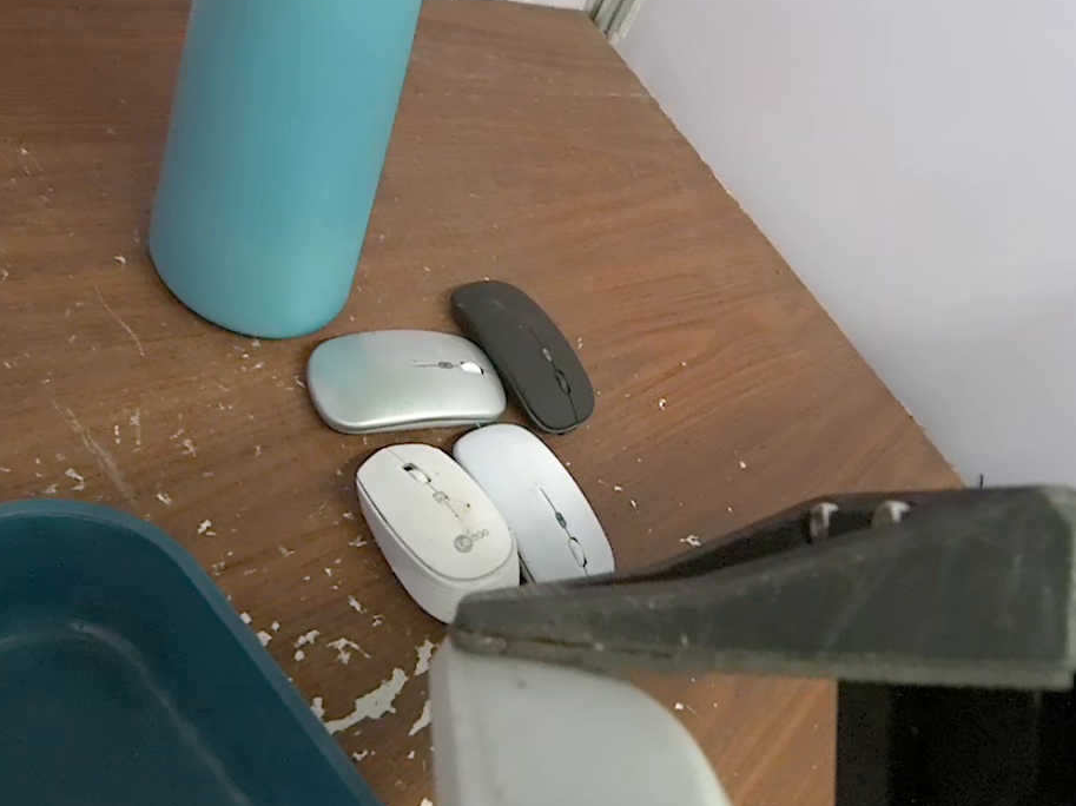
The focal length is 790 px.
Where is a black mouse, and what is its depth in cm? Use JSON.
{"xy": [534, 359], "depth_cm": 47.4}
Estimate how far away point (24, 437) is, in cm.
32.8
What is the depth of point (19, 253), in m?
0.37
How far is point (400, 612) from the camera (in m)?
0.37
